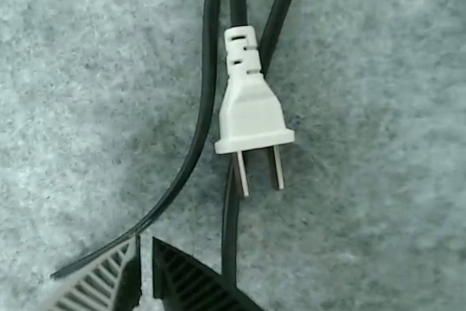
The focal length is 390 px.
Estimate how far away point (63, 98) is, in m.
0.12
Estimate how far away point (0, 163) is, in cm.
12.3
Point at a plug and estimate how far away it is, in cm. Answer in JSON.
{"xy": [252, 123], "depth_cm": 10.6}
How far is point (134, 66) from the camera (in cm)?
11.6
